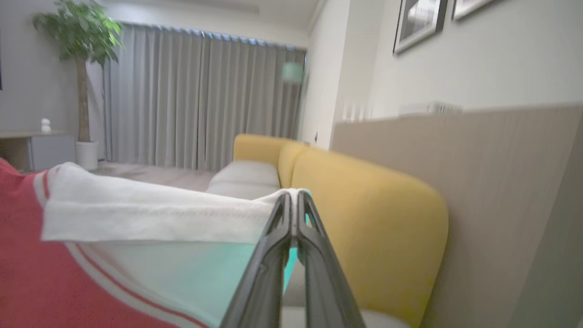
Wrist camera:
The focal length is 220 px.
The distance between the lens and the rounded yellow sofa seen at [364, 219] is 0.60 m.
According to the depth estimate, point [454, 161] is 0.64 m from the camera.
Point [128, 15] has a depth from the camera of 3.04 m.
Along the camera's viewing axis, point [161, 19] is 3.10 m out.
